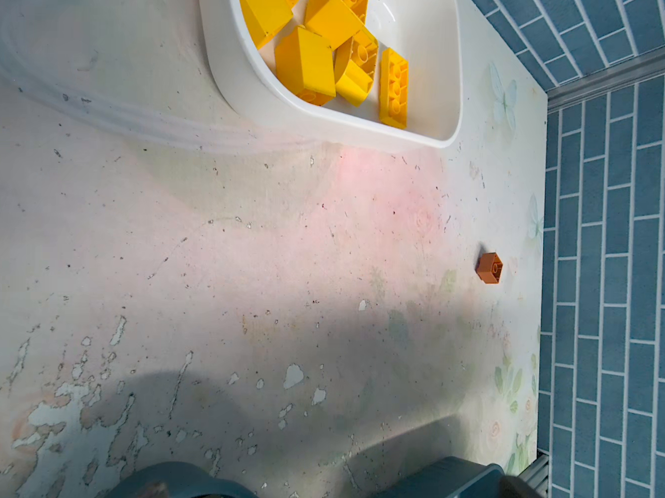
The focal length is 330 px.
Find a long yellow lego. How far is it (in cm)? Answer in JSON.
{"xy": [335, 14], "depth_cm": 26.0}
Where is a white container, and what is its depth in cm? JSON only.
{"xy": [411, 10], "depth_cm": 33.7}
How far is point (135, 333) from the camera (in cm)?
20.7
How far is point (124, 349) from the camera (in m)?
0.203
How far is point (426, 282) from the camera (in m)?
0.415
